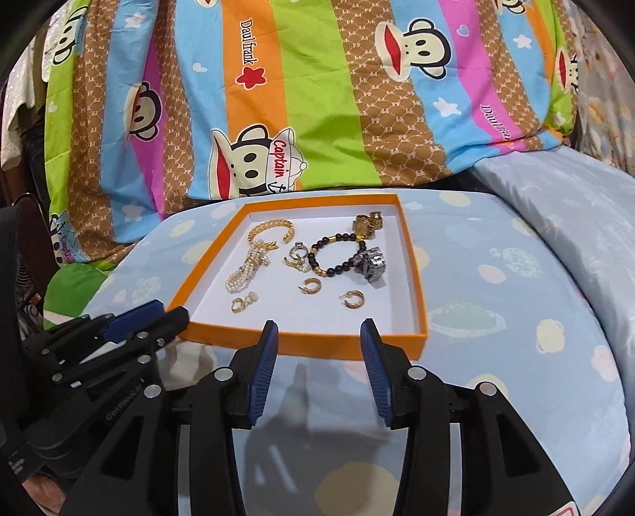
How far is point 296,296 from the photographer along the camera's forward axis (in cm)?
21.8

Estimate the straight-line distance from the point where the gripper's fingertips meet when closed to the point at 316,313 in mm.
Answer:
71

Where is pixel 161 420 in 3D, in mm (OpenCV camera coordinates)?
(-46, 45, 50)

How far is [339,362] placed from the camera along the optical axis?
16.2 cm

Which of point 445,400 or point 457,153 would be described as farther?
point 457,153

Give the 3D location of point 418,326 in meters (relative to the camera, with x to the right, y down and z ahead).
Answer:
(0.073, 0.043, 0.167)

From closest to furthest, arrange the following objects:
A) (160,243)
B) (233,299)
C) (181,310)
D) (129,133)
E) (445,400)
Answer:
(445,400), (181,310), (233,299), (160,243), (129,133)

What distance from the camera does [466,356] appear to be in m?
0.144

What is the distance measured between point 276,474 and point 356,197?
0.299 metres

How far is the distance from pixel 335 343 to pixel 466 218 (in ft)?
0.814

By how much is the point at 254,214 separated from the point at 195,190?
25.7cm

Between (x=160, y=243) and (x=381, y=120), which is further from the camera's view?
(x=381, y=120)

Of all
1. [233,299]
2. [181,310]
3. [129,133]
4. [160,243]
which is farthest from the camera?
[129,133]

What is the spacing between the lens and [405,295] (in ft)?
0.653

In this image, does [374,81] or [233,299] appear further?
[374,81]

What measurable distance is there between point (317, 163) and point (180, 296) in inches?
14.75

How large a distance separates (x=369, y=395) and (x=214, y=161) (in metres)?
0.521

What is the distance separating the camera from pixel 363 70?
394mm

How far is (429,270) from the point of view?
8.53 inches

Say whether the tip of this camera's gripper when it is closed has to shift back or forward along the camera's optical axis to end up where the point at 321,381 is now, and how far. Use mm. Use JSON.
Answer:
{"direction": "forward", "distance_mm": 23}

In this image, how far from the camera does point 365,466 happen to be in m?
0.105

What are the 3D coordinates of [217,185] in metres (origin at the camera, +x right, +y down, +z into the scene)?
(-0.218, -0.176, 0.477)

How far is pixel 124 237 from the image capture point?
49.1 cm

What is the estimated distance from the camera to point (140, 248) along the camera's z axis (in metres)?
0.357

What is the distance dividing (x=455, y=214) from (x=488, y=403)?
0.287 m

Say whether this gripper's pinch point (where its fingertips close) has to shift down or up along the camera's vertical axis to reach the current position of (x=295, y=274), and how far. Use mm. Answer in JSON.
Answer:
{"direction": "up", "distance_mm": 30}

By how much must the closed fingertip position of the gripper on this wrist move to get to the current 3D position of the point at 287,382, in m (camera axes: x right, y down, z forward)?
(-0.022, 0.043, 0.026)
